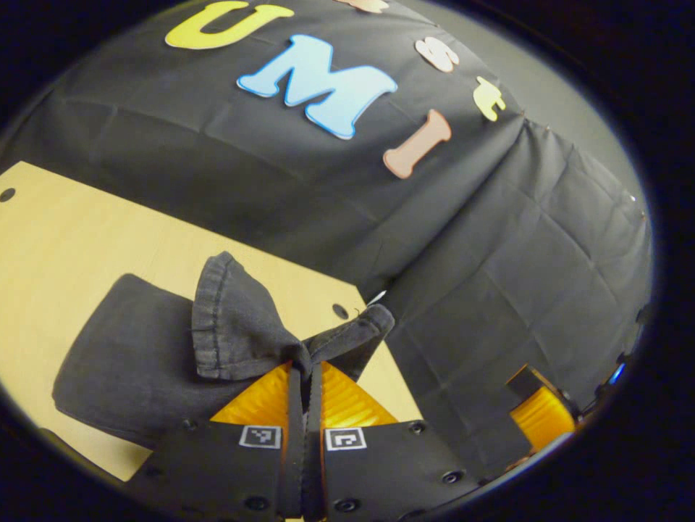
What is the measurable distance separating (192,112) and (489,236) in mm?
1198

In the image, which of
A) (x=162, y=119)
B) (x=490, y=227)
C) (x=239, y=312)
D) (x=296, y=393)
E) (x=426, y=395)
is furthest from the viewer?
(x=490, y=227)

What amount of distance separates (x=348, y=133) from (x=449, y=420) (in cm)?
112.8

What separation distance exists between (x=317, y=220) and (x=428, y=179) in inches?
16.00

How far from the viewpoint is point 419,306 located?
98.3 centimetres

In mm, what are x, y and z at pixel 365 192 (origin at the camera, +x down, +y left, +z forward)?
(-238, -62, 685)

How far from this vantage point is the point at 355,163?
2.034 ft

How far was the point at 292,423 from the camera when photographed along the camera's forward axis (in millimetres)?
72

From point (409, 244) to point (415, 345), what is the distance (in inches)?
18.49

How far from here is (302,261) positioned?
781mm

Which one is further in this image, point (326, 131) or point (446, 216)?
point (446, 216)

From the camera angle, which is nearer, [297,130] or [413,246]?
[297,130]

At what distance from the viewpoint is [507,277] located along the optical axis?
0.913 meters

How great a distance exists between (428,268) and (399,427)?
2.900ft

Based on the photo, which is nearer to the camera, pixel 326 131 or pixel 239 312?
pixel 239 312

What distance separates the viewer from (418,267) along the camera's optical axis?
90.0cm

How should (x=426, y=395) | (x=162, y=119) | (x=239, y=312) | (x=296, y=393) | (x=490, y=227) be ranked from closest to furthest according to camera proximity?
(x=296, y=393)
(x=239, y=312)
(x=162, y=119)
(x=426, y=395)
(x=490, y=227)

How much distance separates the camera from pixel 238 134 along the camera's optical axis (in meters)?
0.475

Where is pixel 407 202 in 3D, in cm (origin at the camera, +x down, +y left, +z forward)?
(-22.1, -20.7, 74.5)

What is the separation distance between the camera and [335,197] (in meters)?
0.670

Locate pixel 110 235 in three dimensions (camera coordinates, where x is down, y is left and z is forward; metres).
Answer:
(-0.067, 0.482, 0.285)

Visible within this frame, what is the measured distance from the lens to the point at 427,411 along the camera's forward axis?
666 mm

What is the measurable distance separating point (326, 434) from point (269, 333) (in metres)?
0.099
